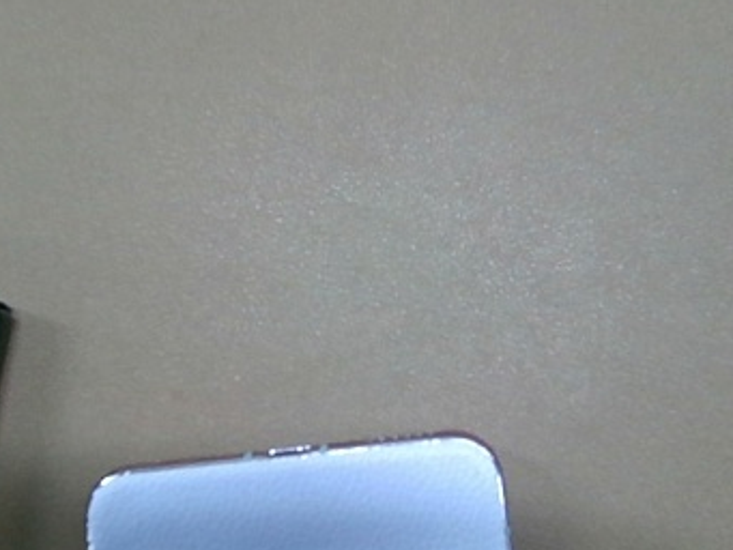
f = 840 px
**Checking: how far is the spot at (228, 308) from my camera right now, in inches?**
6.4

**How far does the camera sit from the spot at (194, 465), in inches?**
5.8

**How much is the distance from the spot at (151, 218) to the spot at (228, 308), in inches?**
0.9

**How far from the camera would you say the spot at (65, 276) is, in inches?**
6.5

